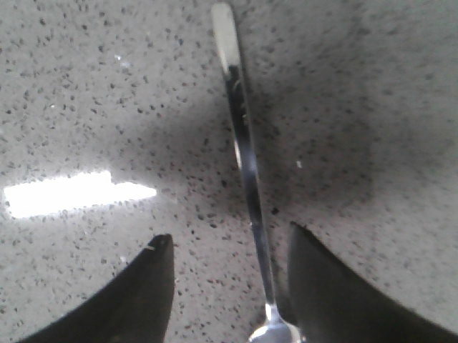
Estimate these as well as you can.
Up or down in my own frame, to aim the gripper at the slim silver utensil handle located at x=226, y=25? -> up
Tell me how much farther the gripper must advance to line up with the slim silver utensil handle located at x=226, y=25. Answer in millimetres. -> 59
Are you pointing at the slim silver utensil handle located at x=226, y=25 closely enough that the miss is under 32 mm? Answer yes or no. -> no
